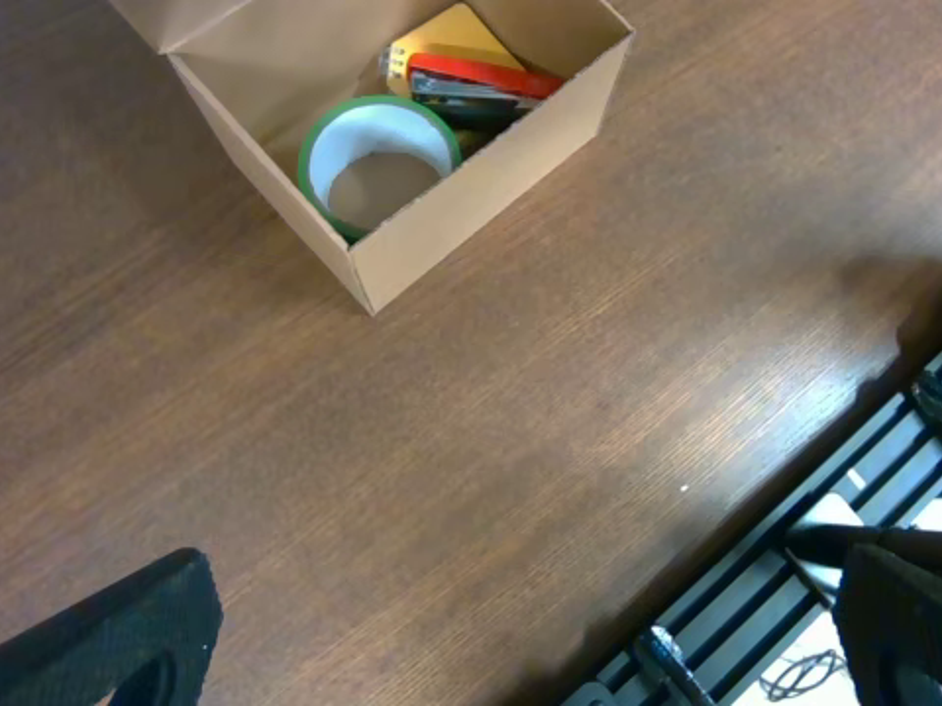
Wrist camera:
- jaw tip to the box at 475,197 distance: 280mm
